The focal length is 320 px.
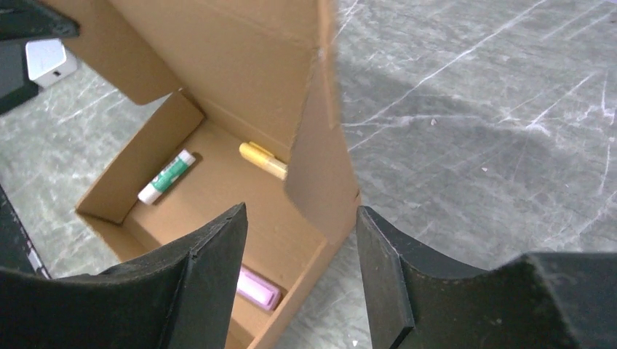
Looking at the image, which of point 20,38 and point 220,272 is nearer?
point 220,272

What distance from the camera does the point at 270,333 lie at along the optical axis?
0.911ft

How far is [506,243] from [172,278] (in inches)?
12.71

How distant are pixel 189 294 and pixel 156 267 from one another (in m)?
0.011

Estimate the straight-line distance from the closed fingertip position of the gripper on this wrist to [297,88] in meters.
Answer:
0.090

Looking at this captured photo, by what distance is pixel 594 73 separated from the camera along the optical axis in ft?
1.145

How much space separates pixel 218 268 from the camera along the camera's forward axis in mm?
104

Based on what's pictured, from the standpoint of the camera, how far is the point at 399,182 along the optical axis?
1.140ft

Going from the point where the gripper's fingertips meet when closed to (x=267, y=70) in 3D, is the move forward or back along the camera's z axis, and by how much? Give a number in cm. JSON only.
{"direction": "forward", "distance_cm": 5.9}

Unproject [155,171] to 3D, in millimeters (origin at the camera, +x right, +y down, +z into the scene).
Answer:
(-207, -2, 409)

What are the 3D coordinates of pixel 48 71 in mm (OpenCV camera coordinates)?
(-443, -169, 521)

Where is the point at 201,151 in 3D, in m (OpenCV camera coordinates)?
(-0.149, -0.028, 0.415)

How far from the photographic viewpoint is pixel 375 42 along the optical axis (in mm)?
427

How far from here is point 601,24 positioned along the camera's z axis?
1.209ft

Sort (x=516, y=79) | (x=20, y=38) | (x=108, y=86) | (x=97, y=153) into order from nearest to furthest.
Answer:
(x=20, y=38)
(x=516, y=79)
(x=97, y=153)
(x=108, y=86)

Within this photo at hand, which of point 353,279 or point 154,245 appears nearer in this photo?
point 353,279

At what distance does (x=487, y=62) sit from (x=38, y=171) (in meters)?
0.643

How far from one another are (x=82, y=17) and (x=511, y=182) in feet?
1.434

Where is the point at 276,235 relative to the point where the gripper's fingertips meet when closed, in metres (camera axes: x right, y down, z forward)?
(-0.036, 0.051, 0.201)

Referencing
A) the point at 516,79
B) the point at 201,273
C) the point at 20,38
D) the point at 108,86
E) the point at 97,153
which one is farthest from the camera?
the point at 108,86

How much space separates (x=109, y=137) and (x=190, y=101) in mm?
159

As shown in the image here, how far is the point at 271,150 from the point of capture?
361mm

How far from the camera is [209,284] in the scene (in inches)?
3.74

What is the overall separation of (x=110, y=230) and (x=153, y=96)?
0.536 ft

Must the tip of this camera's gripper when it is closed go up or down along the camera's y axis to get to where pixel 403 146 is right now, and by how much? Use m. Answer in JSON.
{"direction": "up", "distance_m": 0.049}

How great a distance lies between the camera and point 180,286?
75 mm
